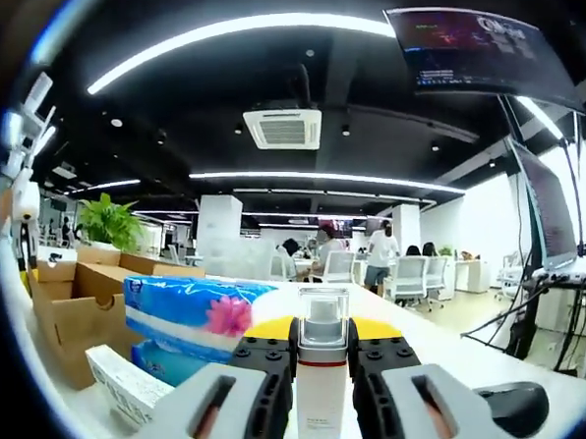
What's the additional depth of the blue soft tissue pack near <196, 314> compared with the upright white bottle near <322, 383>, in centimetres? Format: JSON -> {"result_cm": 3}
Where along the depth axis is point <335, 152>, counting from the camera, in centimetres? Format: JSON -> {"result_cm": 347}
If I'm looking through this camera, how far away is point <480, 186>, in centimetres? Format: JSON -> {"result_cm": 333}
